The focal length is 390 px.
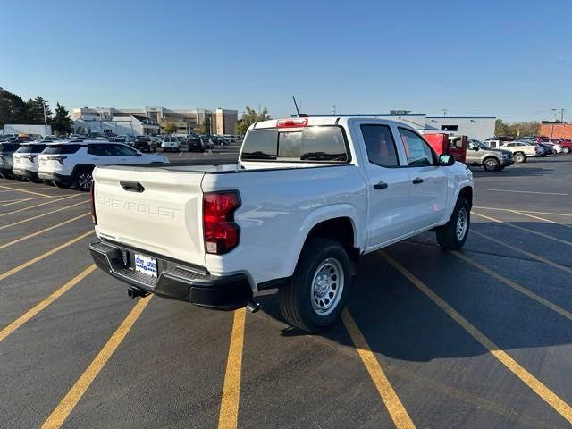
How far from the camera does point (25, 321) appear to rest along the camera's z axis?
396 cm

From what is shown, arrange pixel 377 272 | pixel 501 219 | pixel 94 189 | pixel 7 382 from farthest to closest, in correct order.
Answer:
1. pixel 501 219
2. pixel 377 272
3. pixel 94 189
4. pixel 7 382

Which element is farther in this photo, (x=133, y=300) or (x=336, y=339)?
(x=133, y=300)

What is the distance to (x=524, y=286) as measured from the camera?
4855 millimetres

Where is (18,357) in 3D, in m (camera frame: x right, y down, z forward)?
(-2.25, 1.20, 3.30)

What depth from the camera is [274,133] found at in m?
4.91

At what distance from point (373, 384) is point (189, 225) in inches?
70.9

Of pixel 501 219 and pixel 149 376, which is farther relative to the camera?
pixel 501 219

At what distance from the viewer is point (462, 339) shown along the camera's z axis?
3570 millimetres

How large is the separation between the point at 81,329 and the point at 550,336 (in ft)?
14.5

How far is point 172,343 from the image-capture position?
3527 mm

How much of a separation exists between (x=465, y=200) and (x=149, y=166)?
5032 mm

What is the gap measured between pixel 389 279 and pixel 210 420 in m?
3.18

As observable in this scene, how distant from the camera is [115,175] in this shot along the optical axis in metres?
3.44

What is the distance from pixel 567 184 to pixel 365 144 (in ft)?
56.1

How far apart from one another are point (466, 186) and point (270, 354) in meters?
4.62

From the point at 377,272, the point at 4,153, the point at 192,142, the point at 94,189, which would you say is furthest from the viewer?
the point at 192,142

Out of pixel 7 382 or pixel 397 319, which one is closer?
pixel 7 382

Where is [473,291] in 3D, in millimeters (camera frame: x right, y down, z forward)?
(2230, 921, 4676)

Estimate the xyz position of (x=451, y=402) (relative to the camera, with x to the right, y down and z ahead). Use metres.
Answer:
(1.15, 1.30, 2.72)

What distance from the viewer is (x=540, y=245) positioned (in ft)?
22.3

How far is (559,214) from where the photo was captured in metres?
9.92

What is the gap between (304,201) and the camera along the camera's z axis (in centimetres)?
324
